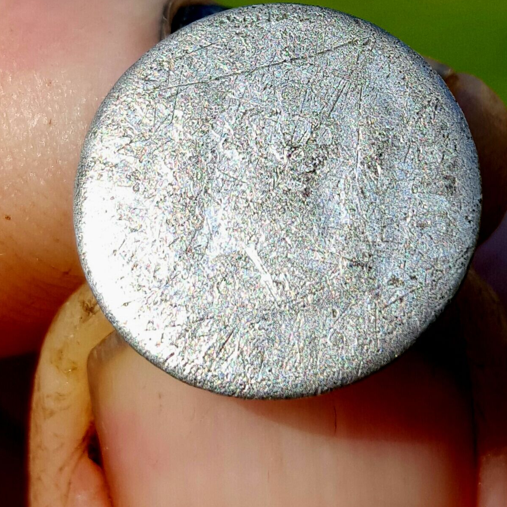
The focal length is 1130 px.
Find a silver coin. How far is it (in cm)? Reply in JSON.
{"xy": [277, 200], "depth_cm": 5.0}
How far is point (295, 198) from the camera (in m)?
0.050
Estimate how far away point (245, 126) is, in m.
0.051
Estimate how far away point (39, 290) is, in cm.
6.5
